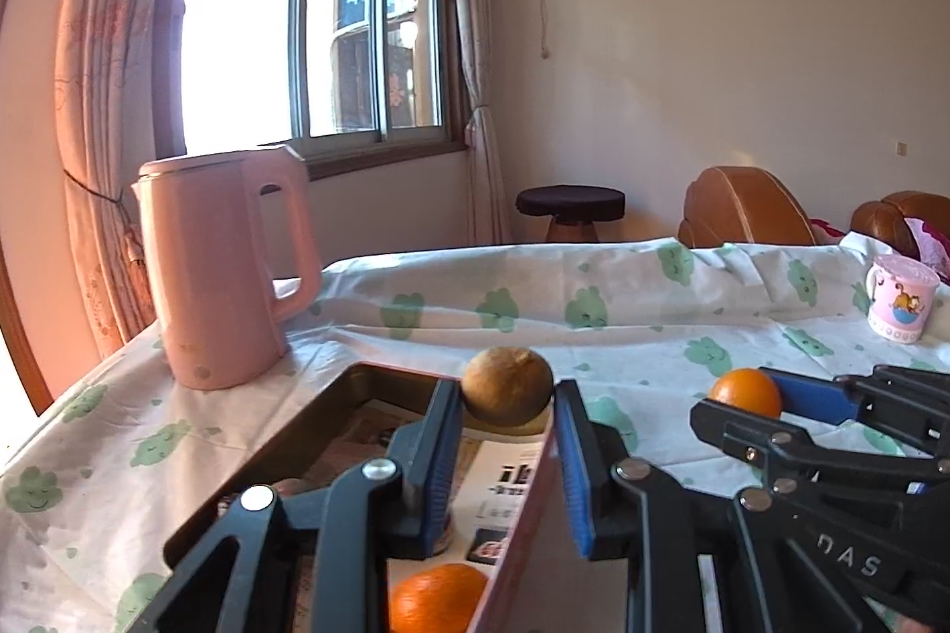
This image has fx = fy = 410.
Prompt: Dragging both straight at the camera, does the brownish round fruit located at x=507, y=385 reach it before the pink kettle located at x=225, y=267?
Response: Yes

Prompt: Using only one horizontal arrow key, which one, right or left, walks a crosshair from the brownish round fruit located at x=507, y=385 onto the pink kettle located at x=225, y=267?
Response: Left

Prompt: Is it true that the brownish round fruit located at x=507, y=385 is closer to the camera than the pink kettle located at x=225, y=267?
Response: Yes

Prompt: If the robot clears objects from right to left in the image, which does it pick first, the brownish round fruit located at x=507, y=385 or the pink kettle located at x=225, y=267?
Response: The brownish round fruit

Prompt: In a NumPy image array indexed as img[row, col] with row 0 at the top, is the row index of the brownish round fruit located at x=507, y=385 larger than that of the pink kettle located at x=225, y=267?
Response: Yes

